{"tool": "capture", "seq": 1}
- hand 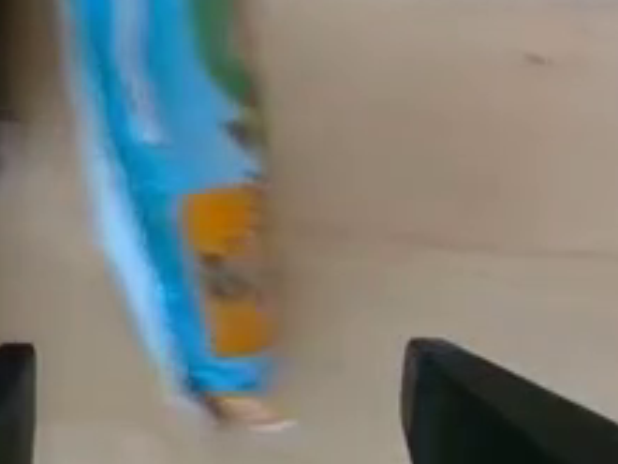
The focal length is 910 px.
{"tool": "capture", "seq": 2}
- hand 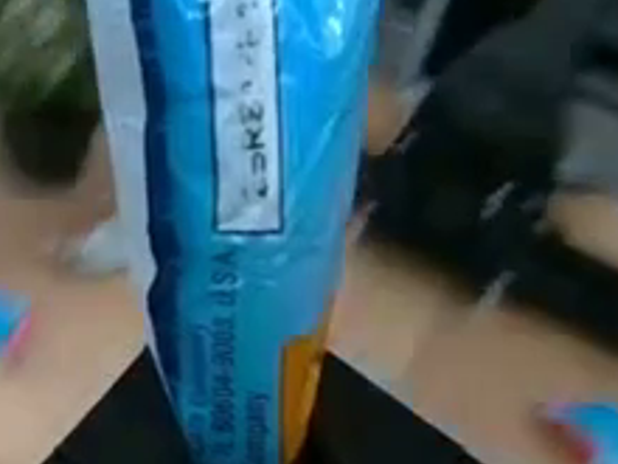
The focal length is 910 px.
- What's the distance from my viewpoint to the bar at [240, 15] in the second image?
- 69 mm.
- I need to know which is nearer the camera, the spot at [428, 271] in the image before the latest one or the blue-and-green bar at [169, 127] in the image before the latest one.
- The blue-and-green bar at [169, 127] in the image before the latest one.
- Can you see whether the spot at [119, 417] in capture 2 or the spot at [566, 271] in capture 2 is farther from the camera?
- The spot at [566, 271] in capture 2.
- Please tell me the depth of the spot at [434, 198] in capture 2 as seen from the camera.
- 693 mm.
